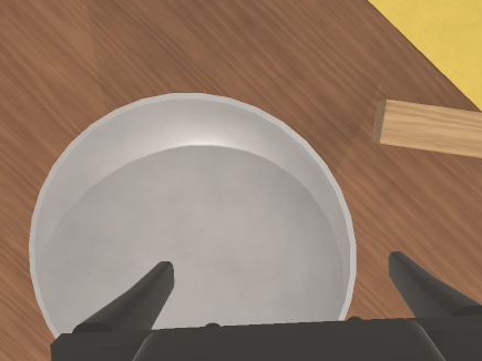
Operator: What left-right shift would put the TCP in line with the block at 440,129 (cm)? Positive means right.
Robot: 9.6
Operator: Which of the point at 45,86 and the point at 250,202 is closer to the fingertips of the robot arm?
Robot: point at 250,202
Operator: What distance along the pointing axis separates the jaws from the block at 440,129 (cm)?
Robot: 8.2
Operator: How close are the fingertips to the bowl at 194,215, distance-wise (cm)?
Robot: 12.7
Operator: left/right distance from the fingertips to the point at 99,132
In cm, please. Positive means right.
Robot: -9.5
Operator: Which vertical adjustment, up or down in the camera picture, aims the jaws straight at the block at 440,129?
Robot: up
